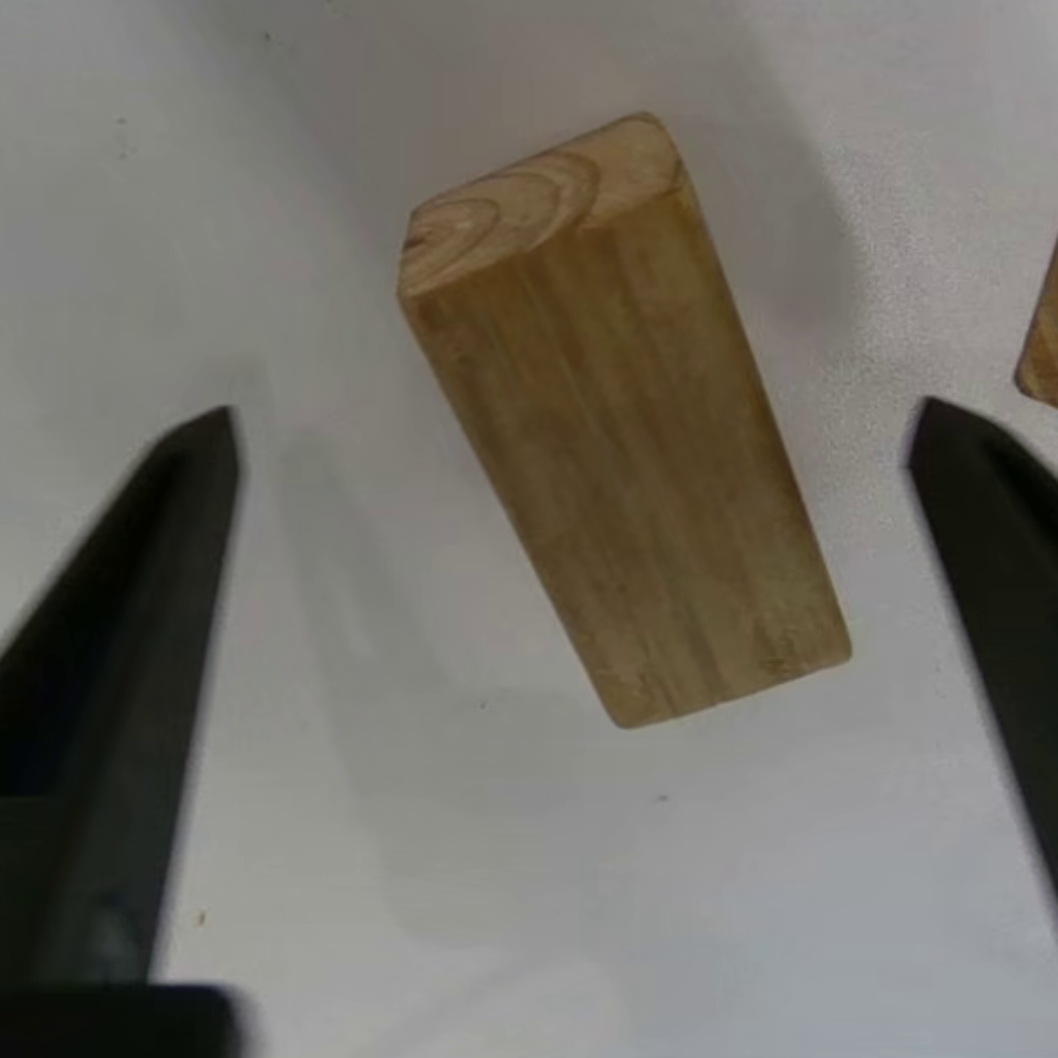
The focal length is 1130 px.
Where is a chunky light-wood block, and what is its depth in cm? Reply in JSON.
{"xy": [562, 287], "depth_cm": 10.3}
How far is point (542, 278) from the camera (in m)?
0.102
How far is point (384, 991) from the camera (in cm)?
20.5
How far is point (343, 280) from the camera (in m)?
0.133
